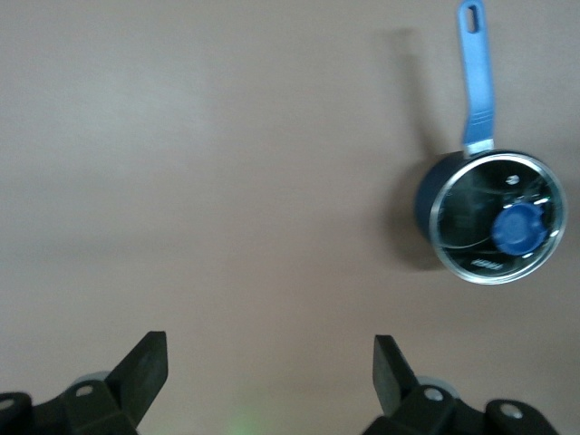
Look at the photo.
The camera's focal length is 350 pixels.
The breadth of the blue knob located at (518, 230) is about 5.6 centimetres.
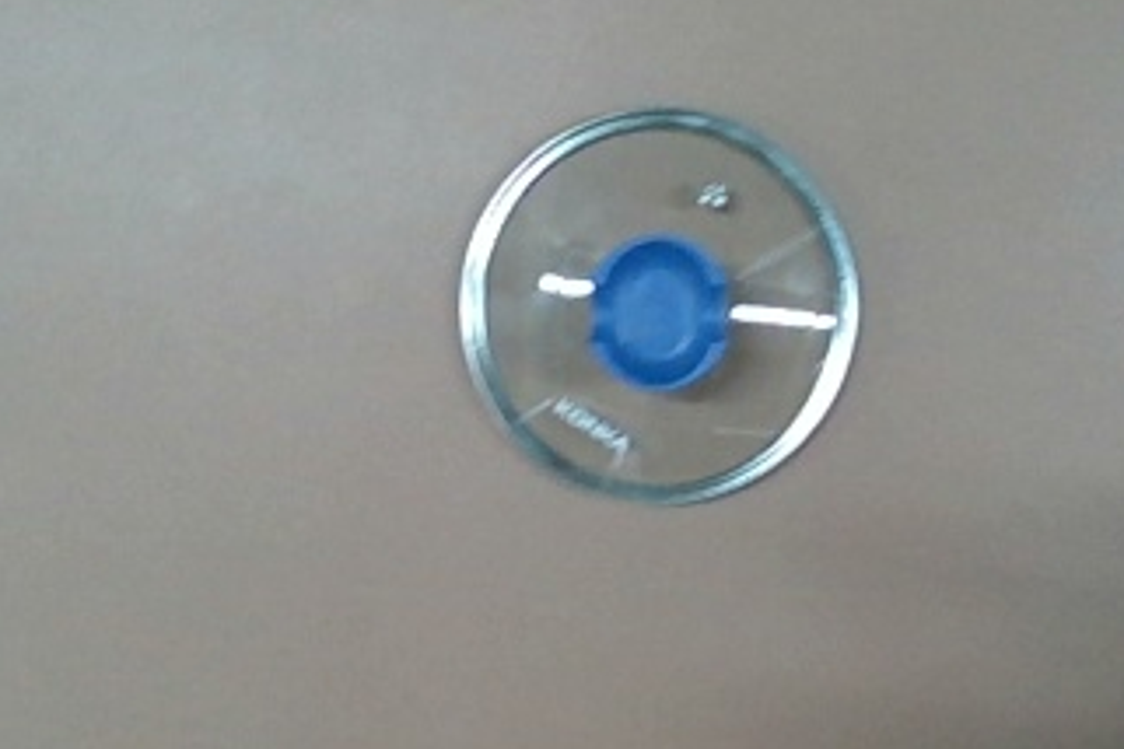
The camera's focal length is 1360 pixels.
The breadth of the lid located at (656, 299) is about 17.2 centimetres.
